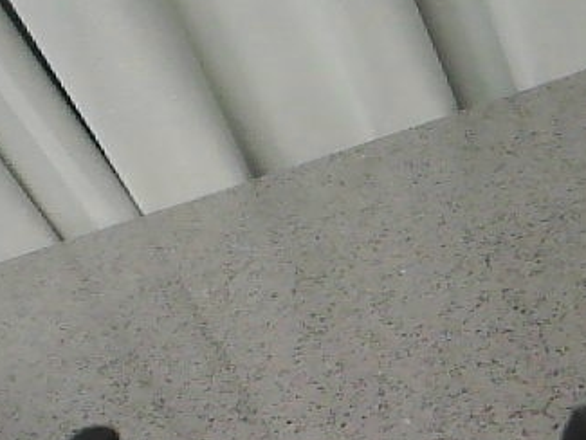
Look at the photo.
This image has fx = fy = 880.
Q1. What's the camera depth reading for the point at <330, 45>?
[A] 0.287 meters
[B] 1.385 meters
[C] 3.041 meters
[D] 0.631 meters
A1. [D]

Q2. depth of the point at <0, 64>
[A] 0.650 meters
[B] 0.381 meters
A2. [A]

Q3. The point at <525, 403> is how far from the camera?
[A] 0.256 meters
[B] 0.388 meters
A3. [B]

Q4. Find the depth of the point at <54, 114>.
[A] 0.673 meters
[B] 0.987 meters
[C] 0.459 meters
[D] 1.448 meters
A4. [A]

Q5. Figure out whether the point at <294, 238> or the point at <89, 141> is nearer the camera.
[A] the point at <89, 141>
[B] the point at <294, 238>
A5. [B]

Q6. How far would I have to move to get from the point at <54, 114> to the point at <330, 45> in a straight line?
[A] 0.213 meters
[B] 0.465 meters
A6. [A]

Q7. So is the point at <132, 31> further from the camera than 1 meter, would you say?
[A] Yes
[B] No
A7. [B]

